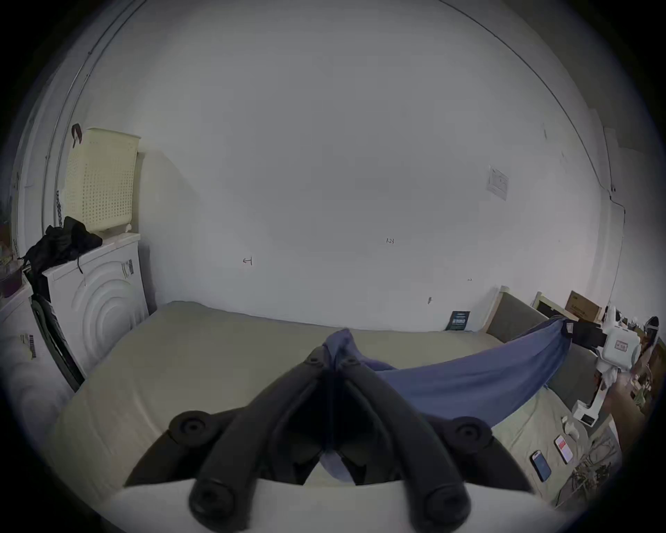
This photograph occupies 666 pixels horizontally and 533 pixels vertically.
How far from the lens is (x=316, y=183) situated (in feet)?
2.569

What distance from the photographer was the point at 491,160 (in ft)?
2.643

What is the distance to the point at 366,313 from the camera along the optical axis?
39.55 inches

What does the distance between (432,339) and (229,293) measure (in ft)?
3.651

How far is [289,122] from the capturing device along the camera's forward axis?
68.2 centimetres

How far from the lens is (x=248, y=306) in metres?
0.922

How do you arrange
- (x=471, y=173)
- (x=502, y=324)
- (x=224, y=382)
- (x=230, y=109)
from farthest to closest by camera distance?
(x=502, y=324) > (x=471, y=173) > (x=230, y=109) > (x=224, y=382)

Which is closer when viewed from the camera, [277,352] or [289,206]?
[277,352]

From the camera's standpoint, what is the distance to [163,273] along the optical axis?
2.688 feet

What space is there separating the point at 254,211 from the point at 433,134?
0.933 metres

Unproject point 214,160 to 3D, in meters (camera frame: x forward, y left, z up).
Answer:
(0.694, 0.531, 0.481)

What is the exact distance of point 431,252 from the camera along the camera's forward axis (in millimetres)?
943

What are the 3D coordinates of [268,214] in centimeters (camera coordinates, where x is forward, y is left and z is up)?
(80.3, 28.2, 22.7)

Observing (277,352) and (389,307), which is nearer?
(277,352)

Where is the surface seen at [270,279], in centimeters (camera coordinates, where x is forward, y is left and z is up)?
(89.4, 29.5, -5.7)

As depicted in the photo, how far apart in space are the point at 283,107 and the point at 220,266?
31.06 inches

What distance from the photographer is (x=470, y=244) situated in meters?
0.955

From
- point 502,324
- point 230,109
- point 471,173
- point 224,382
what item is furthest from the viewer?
point 502,324

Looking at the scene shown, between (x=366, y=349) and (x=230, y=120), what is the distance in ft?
3.964

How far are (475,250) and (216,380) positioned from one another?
1.388 m

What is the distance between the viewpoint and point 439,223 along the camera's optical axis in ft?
2.948

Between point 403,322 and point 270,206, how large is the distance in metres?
0.921

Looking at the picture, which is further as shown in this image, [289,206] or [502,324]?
[502,324]
